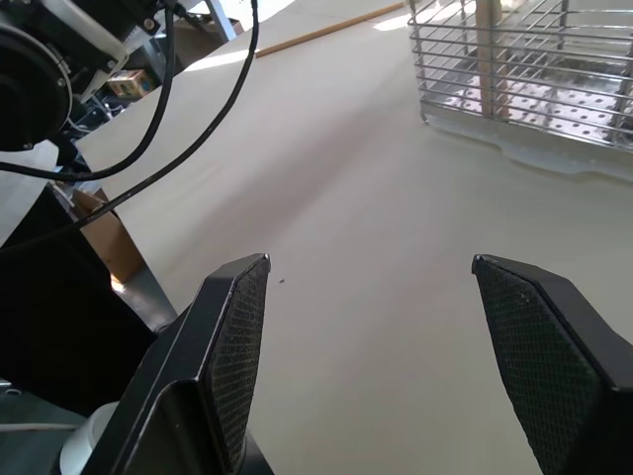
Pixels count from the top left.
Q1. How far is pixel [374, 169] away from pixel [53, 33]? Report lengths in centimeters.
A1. Around 23.2 cm

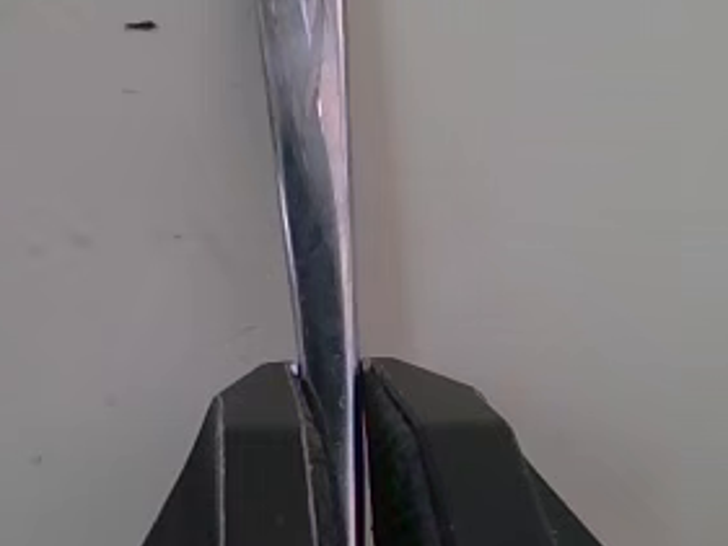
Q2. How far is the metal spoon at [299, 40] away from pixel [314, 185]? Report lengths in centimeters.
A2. Around 1.6 cm

